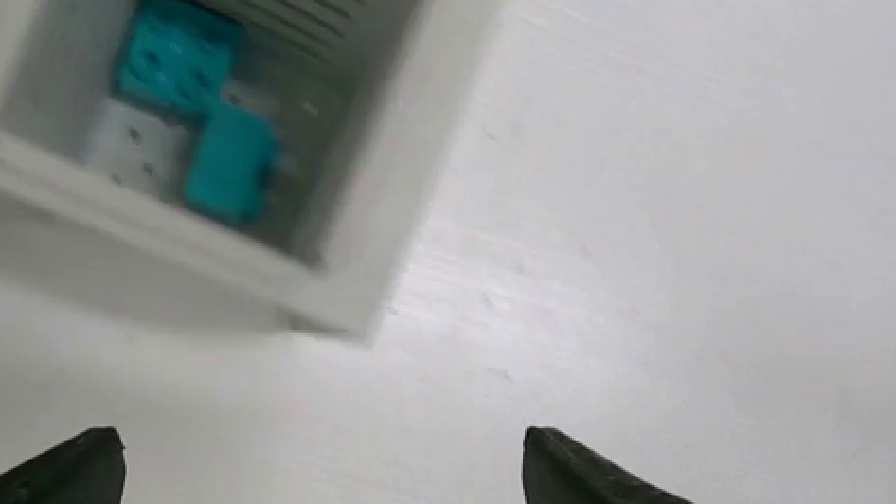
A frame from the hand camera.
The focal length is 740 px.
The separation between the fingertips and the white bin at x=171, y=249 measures 5.3cm.
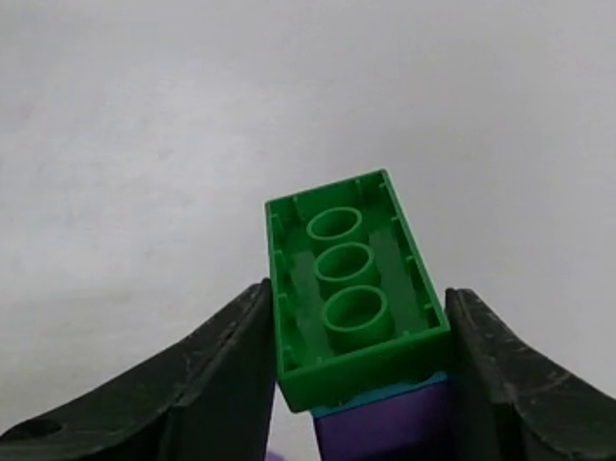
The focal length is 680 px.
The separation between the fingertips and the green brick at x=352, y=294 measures 1.9cm.
